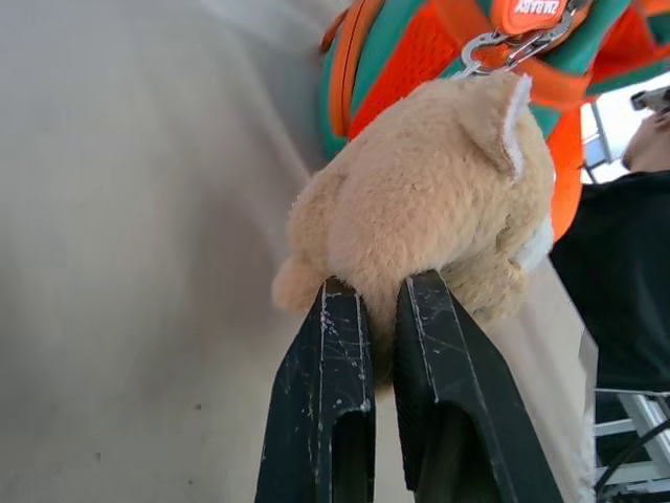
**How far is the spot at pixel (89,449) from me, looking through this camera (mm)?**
85 mm

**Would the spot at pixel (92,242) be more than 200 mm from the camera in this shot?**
no

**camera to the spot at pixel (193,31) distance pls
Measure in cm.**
17.8 cm

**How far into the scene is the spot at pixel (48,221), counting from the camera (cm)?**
9.9 cm

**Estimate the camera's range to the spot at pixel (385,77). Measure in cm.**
19.7 cm

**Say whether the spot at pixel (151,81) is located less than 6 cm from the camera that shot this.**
no

